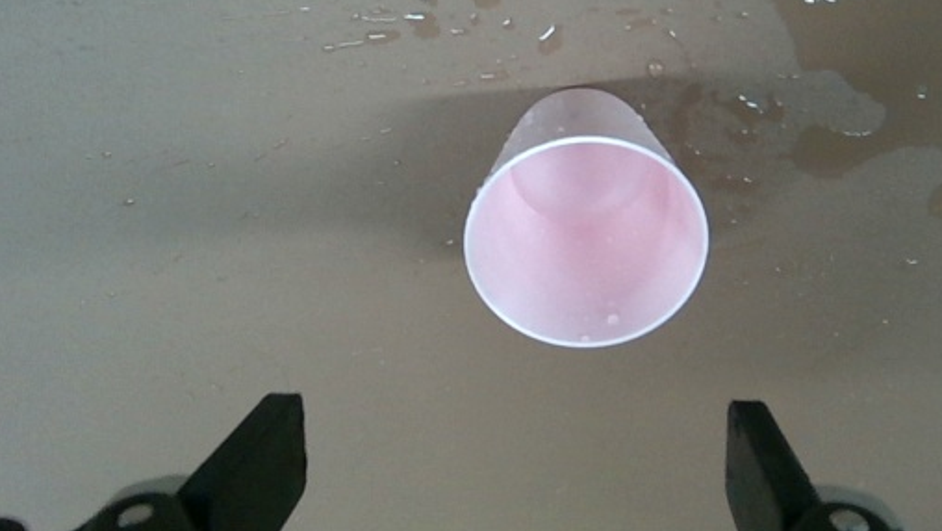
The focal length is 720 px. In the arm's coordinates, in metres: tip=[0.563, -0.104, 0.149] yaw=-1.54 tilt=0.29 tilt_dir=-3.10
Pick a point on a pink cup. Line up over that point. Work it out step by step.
Pink cup: at (586, 225)
Where the gripper would land: (535, 178)
Error right in the picture ≈ 0.021 m
Error up in the picture ≈ -0.018 m
Picture right, in the arm's axes = (cos(yaw), sin(yaw)) = (cos(-1.54), sin(-1.54)) = (0.031, -1.000)
Picture up, in the arm's axes = (-sin(yaw), cos(yaw)) = (1.000, 0.031)
Move = error right × picture right + error up × picture up = 0.021 × (0.031, -1.000) + (-0.018) × (1.000, 0.031) = (-0.017, -0.022) m
Goal = tip + move = (0.563, -0.104) + (-0.017, -0.022) = (0.546, -0.126) m
Distance to move = √((-0.017)² + (-0.022)²) = 0.028 m
Already lined up (within 0.02 m)? 0.028 ≥ 0.02, so no
